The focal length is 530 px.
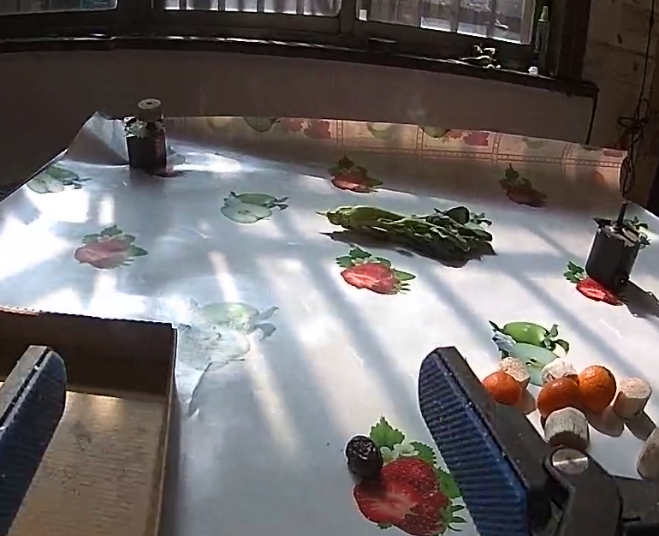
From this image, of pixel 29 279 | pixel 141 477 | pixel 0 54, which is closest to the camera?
pixel 141 477

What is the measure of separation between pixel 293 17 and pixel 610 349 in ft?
4.168

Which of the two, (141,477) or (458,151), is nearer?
(141,477)

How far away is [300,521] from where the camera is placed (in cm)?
26.9

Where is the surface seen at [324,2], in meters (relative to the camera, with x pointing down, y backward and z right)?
(-0.749, -1.368, 0.006)

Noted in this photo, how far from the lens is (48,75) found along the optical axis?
1.239m

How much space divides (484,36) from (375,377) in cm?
134.5

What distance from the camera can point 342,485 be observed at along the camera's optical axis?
0.296 metres

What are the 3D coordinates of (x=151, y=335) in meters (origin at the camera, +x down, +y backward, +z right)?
(0.048, -0.348, -0.121)

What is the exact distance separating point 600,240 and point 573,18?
1.078 meters

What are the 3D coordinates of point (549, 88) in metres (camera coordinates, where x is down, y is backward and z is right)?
(-0.492, -1.369, 0.653)

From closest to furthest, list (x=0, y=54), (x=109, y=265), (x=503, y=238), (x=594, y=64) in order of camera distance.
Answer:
(x=109, y=265)
(x=503, y=238)
(x=0, y=54)
(x=594, y=64)

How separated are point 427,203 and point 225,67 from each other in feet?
2.714

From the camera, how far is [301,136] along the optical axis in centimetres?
76.9

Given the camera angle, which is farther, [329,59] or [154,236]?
[329,59]

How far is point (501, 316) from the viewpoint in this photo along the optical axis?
1.561ft

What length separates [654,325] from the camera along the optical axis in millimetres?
480

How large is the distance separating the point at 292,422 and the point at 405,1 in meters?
1.351

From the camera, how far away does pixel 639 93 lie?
4.542 ft

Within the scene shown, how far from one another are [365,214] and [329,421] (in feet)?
0.959

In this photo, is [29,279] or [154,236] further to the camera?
[154,236]

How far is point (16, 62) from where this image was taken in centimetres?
120.8

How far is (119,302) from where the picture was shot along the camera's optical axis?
16.63 inches
